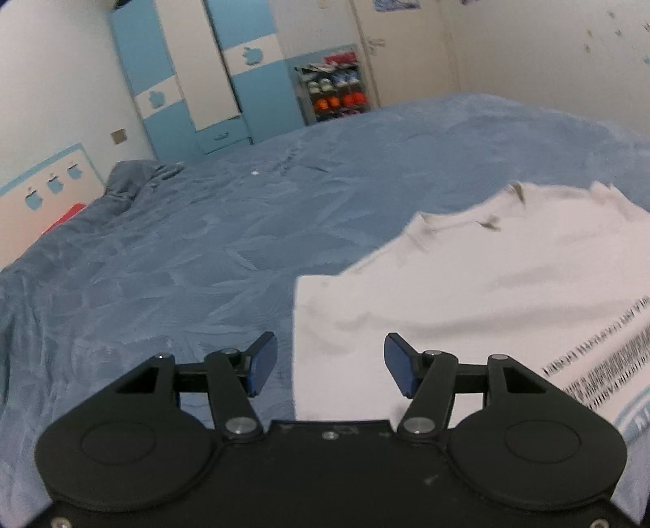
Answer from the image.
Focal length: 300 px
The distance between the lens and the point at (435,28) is 99 in.
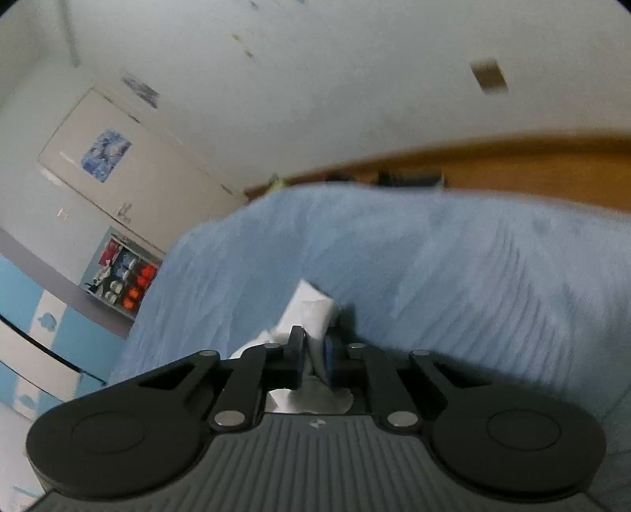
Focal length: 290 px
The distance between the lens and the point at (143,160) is 109 in.
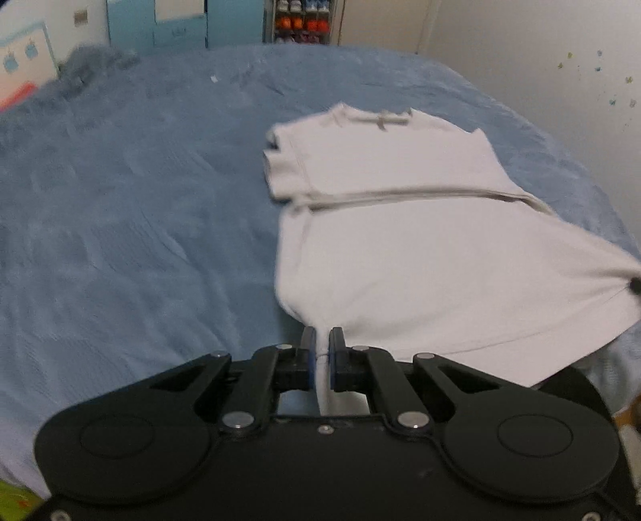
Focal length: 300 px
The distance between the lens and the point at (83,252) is 14 in.
